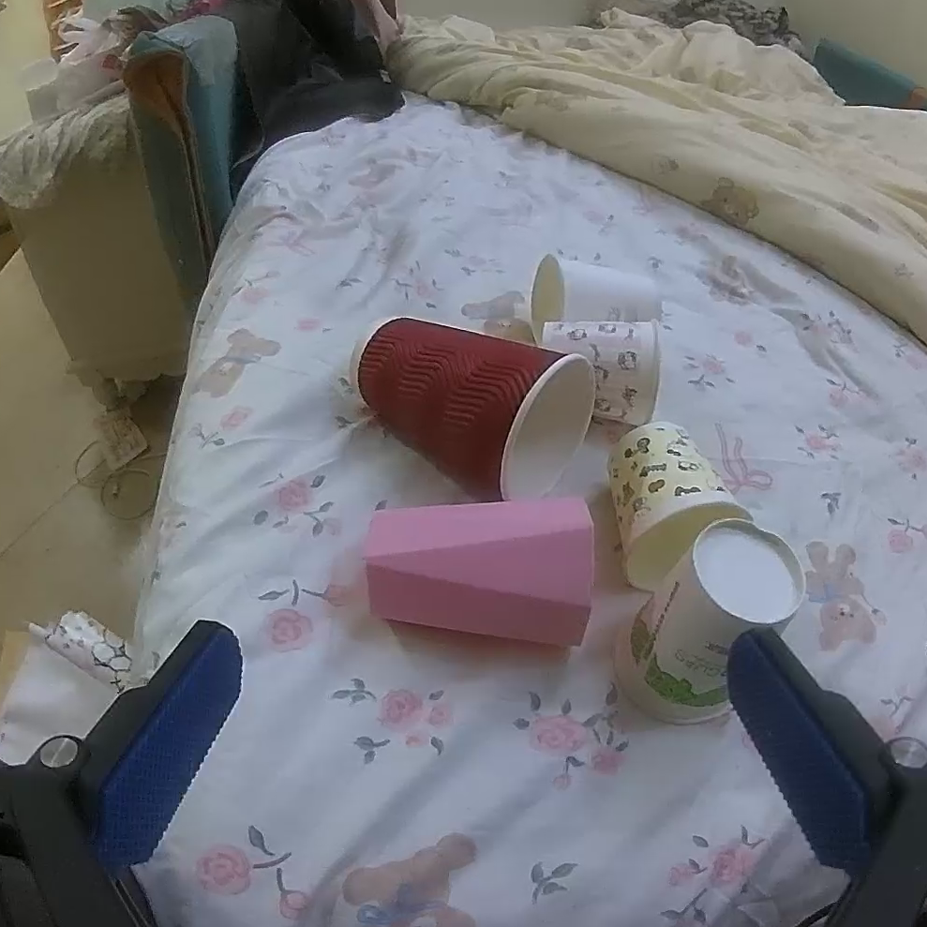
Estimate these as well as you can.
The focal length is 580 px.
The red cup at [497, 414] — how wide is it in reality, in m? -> ~0.078m.
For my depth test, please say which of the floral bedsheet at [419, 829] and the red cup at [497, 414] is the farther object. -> The red cup.
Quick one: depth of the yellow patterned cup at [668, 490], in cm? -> ~26.5cm.
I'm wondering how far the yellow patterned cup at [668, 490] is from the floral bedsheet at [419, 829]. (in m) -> ~0.187m.
